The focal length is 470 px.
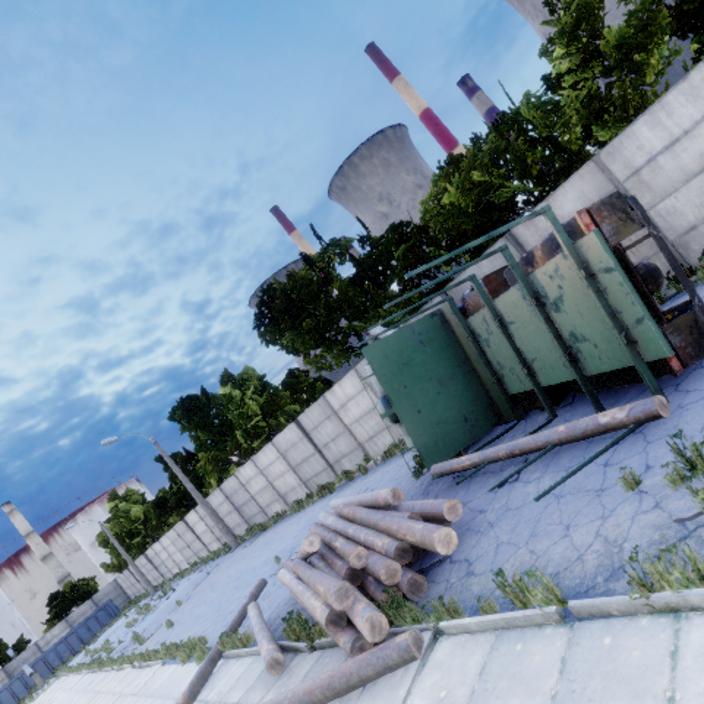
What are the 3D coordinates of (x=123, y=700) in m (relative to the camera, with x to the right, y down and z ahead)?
(-7.09, 10.97, 15.81)

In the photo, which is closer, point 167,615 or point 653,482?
point 653,482

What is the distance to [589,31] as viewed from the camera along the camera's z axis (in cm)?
1071

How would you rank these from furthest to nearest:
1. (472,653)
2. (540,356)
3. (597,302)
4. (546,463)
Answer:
1. (540,356)
2. (546,463)
3. (597,302)
4. (472,653)

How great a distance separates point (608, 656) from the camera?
3.65m

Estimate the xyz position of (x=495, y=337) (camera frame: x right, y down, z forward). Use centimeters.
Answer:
(314, -32, 990)

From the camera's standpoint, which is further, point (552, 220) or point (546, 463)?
point (546, 463)

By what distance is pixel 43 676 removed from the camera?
49.0 metres

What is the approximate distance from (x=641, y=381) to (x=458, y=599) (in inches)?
169

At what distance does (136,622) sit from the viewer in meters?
34.7

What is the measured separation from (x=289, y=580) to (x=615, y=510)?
7628 millimetres

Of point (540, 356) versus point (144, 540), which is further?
point (144, 540)

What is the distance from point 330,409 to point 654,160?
1566 cm

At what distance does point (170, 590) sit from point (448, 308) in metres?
36.0

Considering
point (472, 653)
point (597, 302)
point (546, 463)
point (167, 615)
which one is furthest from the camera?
point (167, 615)

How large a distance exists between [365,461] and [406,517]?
515 inches

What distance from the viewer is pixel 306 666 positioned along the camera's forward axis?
25.6ft

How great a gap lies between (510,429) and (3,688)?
193ft

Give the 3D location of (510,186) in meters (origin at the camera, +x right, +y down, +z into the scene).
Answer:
(5.05, -5.25, 14.31)

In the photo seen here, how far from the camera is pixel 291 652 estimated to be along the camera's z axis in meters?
8.80

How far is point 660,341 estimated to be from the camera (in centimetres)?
595

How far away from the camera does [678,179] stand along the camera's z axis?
9918 millimetres

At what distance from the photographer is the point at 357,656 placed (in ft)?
19.8
